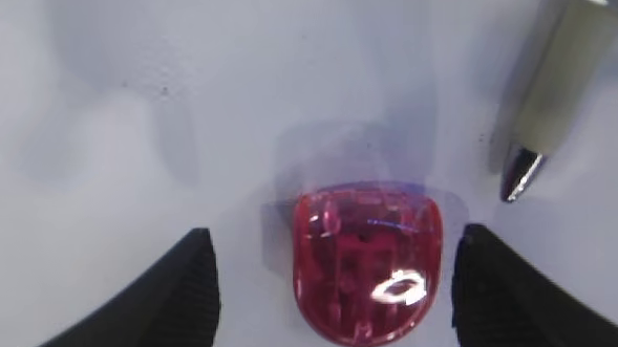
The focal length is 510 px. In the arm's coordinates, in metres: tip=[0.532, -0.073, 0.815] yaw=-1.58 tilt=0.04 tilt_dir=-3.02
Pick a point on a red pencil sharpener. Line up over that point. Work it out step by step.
Red pencil sharpener: pixel (368, 263)
Where the gripper would land: (332, 229)
Error right in the picture ≈ 0.009 m
Error up in the picture ≈ -0.009 m
Picture right, in the arm's axes = (cos(yaw), sin(yaw)) = (cos(-1.58), sin(-1.58)) = (-0.009, -1.000)
Picture up, in the arm's axes = (-sin(yaw), cos(yaw)) = (1.000, -0.009)
Move = error right × picture right + error up × picture up = 0.009 × (-0.009, -1.000) + (-0.009) × (1.000, -0.009) = (-0.009, -0.009) m
Goal = tip + move = (0.532, -0.073) + (-0.009, -0.009) = (0.523, -0.082) m
Length of the move = √((-0.009)² + (-0.009)²) = 0.013 m
Lined up already (within 0.02 m)? 0.013 < 0.02, so yes
